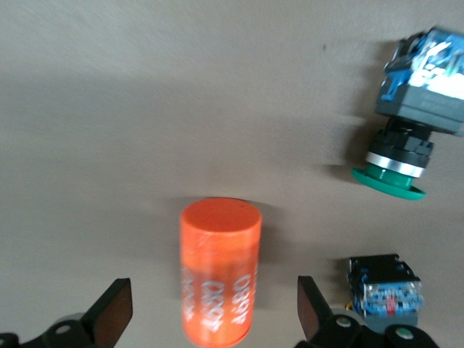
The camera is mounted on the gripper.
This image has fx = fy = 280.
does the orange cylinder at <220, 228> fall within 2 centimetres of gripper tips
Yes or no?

no

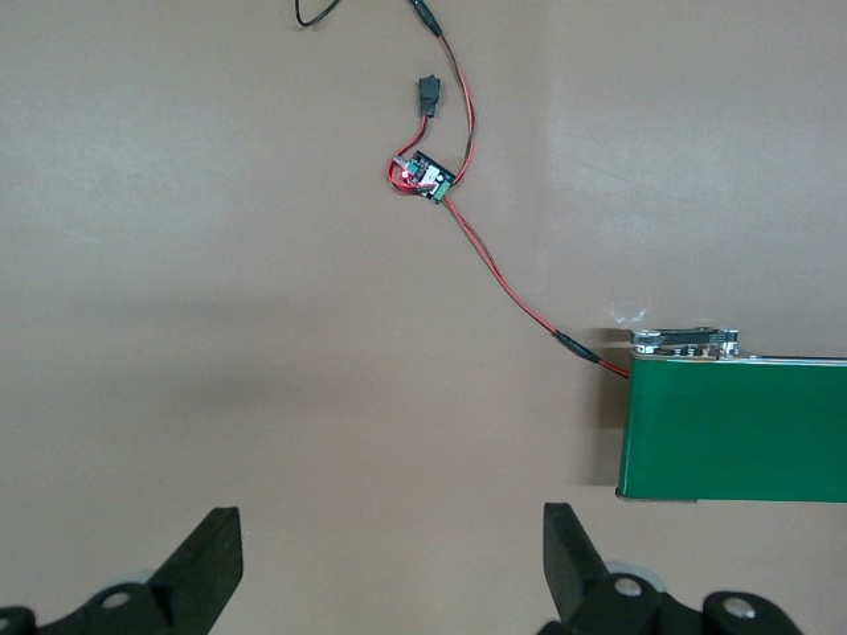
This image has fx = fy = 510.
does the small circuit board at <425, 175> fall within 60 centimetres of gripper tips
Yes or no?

yes

